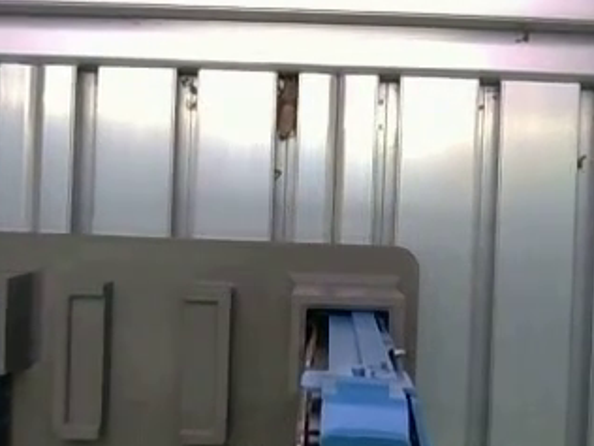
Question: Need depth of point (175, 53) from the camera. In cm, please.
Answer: 29.6 centimeters

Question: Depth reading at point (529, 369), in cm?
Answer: 29.3 centimeters

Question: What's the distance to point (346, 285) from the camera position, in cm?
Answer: 27.6 centimeters

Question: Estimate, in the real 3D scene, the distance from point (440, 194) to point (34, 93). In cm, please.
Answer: 16.6 centimeters

